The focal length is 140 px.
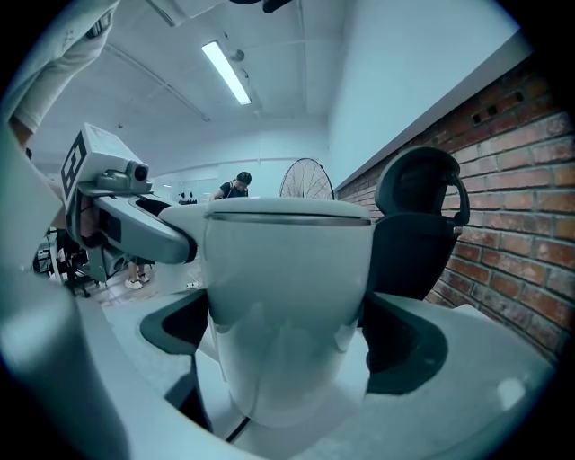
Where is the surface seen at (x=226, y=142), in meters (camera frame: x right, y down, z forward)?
(-1.382, -2.032, 2.793)

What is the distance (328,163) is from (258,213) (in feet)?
9.594

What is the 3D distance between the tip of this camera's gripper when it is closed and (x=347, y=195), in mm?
2060

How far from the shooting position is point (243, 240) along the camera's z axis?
0.247 feet

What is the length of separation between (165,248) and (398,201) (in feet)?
1.199

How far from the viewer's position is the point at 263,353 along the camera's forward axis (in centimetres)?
8.4

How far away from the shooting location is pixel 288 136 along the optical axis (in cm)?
258.1

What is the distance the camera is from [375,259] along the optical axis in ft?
0.673

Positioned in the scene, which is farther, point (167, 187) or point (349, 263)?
point (167, 187)

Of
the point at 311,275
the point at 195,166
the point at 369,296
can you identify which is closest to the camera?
the point at 311,275

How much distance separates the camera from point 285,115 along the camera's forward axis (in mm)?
2516

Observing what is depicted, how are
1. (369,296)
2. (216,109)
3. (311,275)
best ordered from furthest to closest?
(216,109), (369,296), (311,275)

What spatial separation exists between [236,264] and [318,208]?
0.190 ft

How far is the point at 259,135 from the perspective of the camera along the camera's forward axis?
266.7 centimetres

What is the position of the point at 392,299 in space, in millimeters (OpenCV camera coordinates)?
(81, 54, 80)

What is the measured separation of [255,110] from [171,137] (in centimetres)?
296.8

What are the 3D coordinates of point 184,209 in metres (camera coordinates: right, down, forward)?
(-0.073, -0.013, 0.085)

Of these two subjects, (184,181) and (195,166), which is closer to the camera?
(195,166)

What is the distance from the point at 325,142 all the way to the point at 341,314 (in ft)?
10.223

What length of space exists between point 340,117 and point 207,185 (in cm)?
489.4

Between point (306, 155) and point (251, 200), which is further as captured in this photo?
point (306, 155)

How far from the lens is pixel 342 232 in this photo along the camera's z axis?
0.250ft

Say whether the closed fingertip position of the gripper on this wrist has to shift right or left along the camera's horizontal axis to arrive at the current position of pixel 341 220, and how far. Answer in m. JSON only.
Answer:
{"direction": "right", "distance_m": 0.040}

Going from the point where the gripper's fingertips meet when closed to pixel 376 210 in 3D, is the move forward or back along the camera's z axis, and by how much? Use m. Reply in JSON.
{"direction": "forward", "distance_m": 0.920}

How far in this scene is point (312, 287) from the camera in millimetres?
76

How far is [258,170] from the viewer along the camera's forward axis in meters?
2.804

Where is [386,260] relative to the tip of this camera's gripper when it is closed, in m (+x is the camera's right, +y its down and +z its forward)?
(0.186, 0.004, 0.097)
